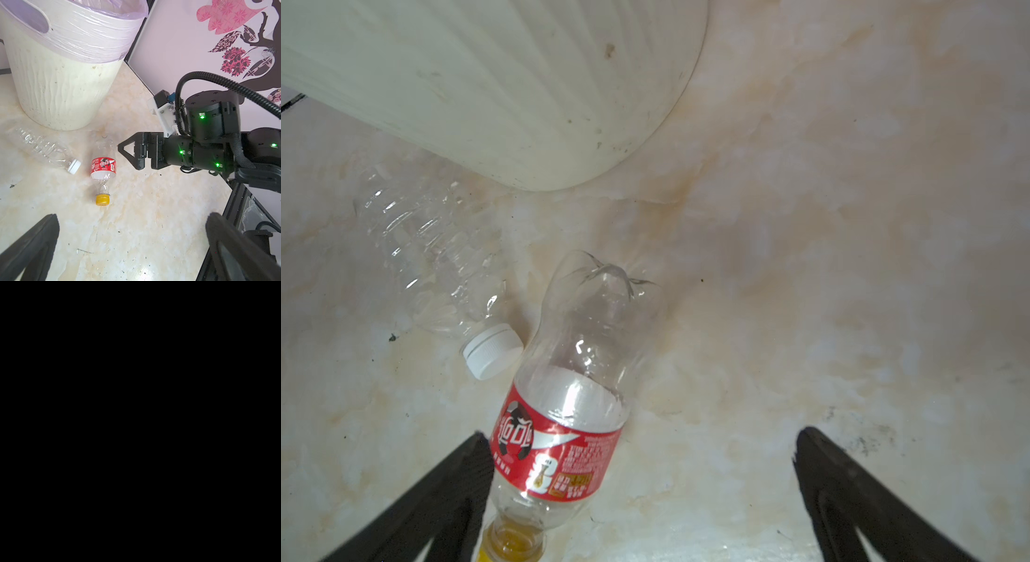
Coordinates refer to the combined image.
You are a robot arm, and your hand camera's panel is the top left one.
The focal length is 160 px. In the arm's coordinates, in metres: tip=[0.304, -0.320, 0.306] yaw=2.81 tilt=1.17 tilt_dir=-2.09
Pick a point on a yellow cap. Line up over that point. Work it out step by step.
Yellow cap: at (102, 200)
Going straight down, the gripper lands at: (70, 253)
Error right in the image: about 0.043 m
Error up in the image: about 0.086 m
Image right, in the arm's axes = (cos(yaw), sin(yaw)) = (cos(2.81), sin(2.81)) = (-0.946, 0.326)
Image up, in the arm's axes = (-sin(yaw), cos(yaw)) = (-0.326, -0.946)
Move = error right * image right + error up * image up = 0.043 * (-0.946, 0.326) + 0.086 * (-0.326, -0.946) = (-0.069, -0.067) m
Goal = tip + move = (0.304, -0.320) + (-0.069, -0.067) = (0.235, -0.387) m
Distance to move = sqrt((-0.069)^2 + (-0.067)^2) = 0.096 m
Lined up before moving (within 0.02 m)? 0.096 >= 0.02, so no
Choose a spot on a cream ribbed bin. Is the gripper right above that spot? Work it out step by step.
Cream ribbed bin: at (59, 85)
Going straight down, the gripper lands at: (70, 253)
Error right in the image: about -0.092 m
Error up in the image: about 0.234 m
Image right, in the arm's axes = (cos(yaw), sin(yaw)) = (cos(2.81), sin(2.81)) = (-0.946, 0.326)
Image up, in the arm's axes = (-sin(yaw), cos(yaw)) = (-0.326, -0.946)
Move = error right * image right + error up * image up = -0.092 * (-0.946, 0.326) + 0.234 * (-0.326, -0.946) = (0.011, -0.251) m
Goal = tip + move = (0.304, -0.320) + (0.011, -0.251) = (0.315, -0.571) m
Distance to move = sqrt(0.011^2 + (-0.251)^2) = 0.251 m
Lined up (within 0.02 m)? 0.251 >= 0.02, so no
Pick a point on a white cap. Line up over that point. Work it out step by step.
White cap: at (74, 166)
Going straight down, the gripper lands at: (70, 253)
Error right in the image: about -0.030 m, ignoring height (the point only appears right of the landing spot because of the viewpoint)
Error up in the image: about 0.151 m
Image right, in the arm's axes = (cos(yaw), sin(yaw)) = (cos(2.81), sin(2.81)) = (-0.946, 0.326)
Image up, in the arm's axes = (-sin(yaw), cos(yaw)) = (-0.326, -0.946)
Move = error right * image right + error up * image up = -0.030 * (-0.946, 0.326) + 0.151 * (-0.326, -0.946) = (-0.021, -0.153) m
Goal = tip + move = (0.304, -0.320) + (-0.021, -0.153) = (0.283, -0.473) m
Distance to move = sqrt((-0.021)^2 + (-0.153)^2) = 0.154 m
Lined up before moving (within 0.02 m)? 0.154 >= 0.02, so no
